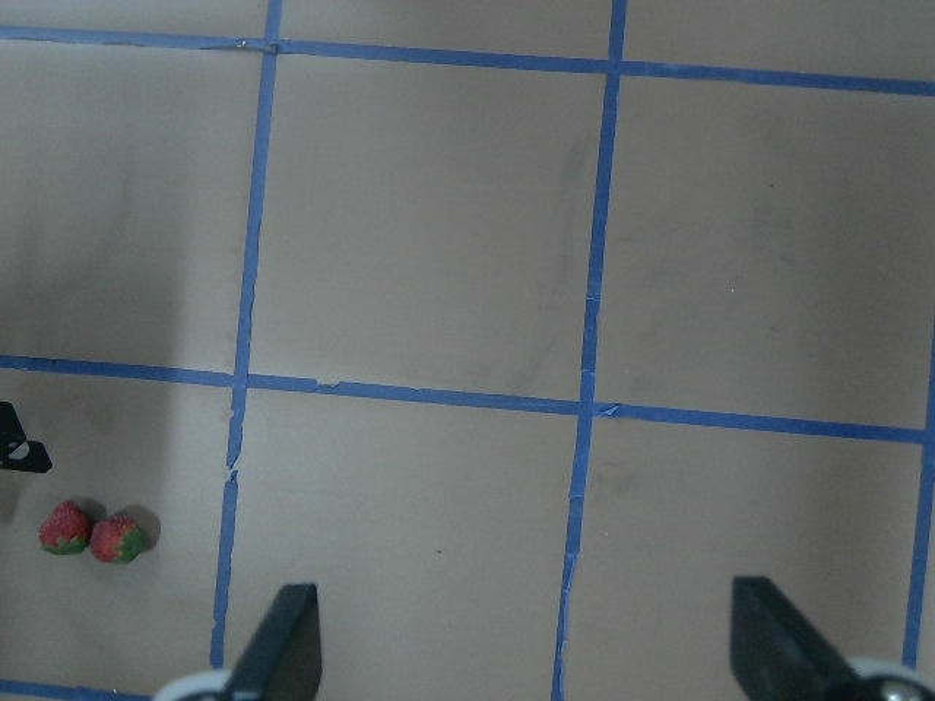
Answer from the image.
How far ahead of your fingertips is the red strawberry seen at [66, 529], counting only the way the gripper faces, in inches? approx. 11.4 in
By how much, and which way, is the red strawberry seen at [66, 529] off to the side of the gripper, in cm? left by 29.0 cm
